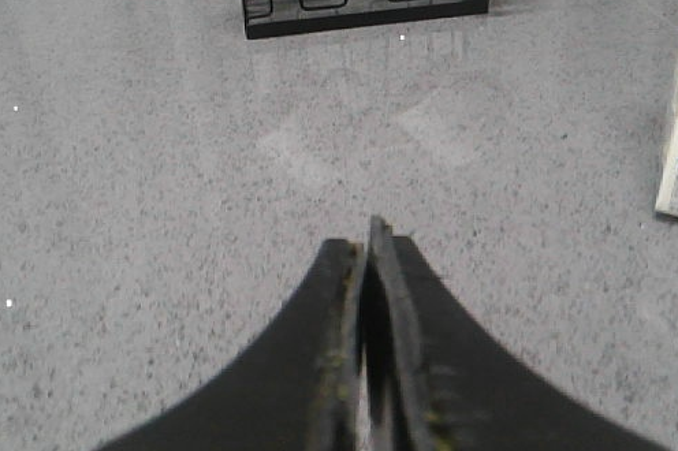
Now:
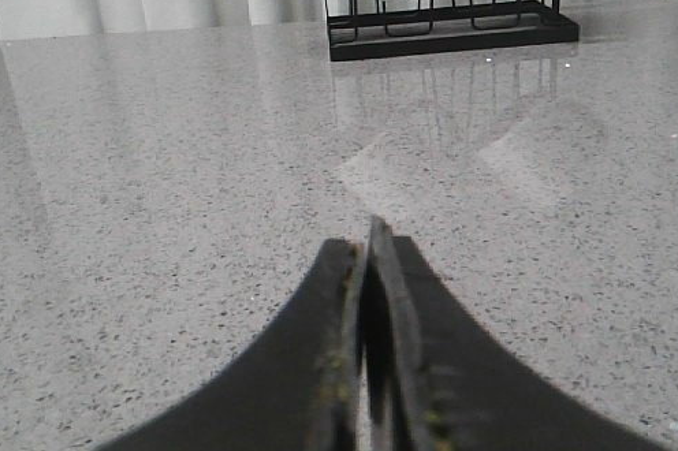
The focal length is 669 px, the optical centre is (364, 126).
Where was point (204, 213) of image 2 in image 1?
[126, 242]
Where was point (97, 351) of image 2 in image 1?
[33, 414]
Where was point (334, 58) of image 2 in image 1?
[249, 35]
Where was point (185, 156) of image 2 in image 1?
[102, 168]
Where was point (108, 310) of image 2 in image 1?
[39, 365]
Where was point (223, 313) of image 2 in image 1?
[151, 363]
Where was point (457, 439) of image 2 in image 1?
on the gripper
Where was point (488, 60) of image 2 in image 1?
[402, 36]
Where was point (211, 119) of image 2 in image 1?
[126, 118]
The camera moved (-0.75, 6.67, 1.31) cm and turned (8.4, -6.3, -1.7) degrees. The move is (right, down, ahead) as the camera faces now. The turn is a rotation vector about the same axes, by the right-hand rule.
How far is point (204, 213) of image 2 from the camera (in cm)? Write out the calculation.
Match in image 1: (126, 242)
Lens distortion: small
Without the rotation = (126, 242) rotated by (-8.4, 6.3, 1.7) degrees = (195, 335)
Parallax in y = 335 − 213 = 122 px
Pixels from centre = 335 − 126 = 209 px
Depth = (focal length × move down − pixels from centre × move ahead) ÷ parallax = (669 × 6.67 − 209 × 1.31) ÷ 122 = (4462.23 − 273.79) ÷ 122 = 4188.44 ÷ 122 = 34.3 cm
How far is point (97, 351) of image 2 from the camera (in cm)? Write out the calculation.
Match in image 1: (33, 414)
Lens distortion: small
Without the rotation = (33, 414) rotated by (-8.4, 6.3, 1.7) degrees = (90, 511)
Parallax in y = 511 − 351 = 160 px
Pixels from centre = 511 − 126 = 385 px
Depth = (focal length × move down − pixels from centre × move ahead) ÷ parallax = (669 × 6.67 − 385 × 1.31) ÷ 160 = (4462.23 − 504.35) ÷ 160 = 3957.88 ÷ 160 = 24.7 cm
